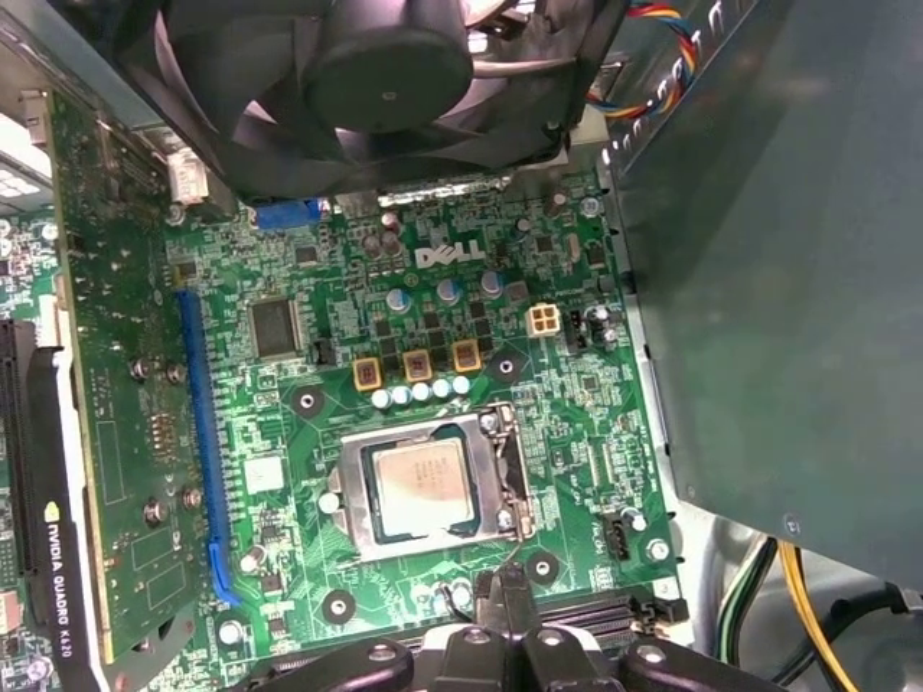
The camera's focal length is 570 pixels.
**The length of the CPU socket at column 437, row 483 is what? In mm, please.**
68 millimetres

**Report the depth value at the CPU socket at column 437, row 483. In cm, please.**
20 centimetres

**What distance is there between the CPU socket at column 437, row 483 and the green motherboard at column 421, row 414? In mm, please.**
26 millimetres

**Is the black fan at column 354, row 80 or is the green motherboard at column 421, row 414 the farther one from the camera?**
the green motherboard

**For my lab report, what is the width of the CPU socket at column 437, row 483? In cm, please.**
4 centimetres

